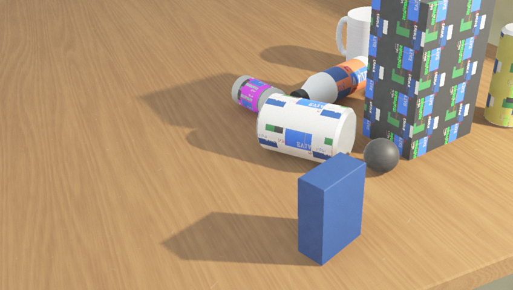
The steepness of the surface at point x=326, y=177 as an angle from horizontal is 0°.
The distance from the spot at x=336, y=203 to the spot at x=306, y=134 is 159 millimetres.
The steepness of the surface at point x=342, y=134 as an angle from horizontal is 89°.
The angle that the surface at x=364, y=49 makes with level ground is 89°.
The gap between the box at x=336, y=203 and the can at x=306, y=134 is 85 millimetres.
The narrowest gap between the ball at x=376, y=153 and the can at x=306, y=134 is 22 millimetres.
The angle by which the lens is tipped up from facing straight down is 59°.
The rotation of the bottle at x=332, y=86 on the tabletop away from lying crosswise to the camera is 41°.
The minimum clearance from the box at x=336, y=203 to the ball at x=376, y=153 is 95 millimetres.
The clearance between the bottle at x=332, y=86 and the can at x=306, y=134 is 48 millimetres.
